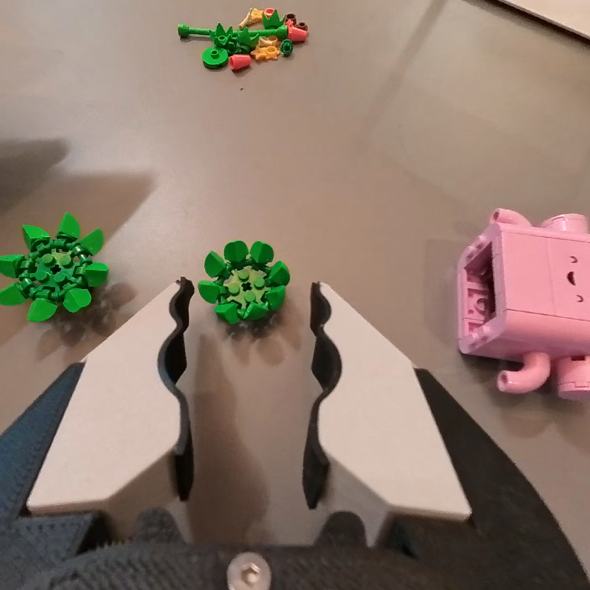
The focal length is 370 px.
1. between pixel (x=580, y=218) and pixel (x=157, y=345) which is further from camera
pixel (x=580, y=218)
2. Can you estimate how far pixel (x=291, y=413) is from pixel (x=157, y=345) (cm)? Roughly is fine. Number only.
8
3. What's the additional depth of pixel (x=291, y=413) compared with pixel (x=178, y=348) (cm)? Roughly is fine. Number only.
5
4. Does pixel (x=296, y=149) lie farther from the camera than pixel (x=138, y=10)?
no
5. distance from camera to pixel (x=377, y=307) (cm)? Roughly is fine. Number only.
17
